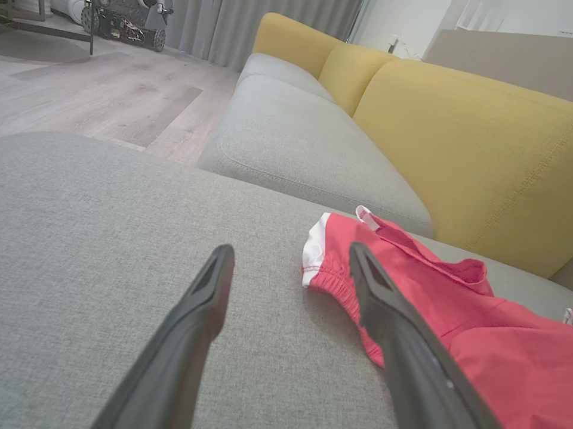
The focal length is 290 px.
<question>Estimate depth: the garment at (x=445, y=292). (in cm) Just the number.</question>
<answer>27.1</answer>
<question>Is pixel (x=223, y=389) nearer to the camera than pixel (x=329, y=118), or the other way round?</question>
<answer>pixel (x=223, y=389)</answer>
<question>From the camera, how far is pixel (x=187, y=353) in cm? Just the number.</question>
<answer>6.6</answer>
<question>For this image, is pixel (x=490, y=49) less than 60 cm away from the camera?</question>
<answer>No.</answer>
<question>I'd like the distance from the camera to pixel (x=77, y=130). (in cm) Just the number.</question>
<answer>110.9</answer>
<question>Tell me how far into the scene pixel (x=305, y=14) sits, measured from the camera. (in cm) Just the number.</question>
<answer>322.1</answer>
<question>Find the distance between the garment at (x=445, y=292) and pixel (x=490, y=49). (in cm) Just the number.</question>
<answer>139.4</answer>
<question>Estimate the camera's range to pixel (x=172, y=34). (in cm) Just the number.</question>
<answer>320.5</answer>
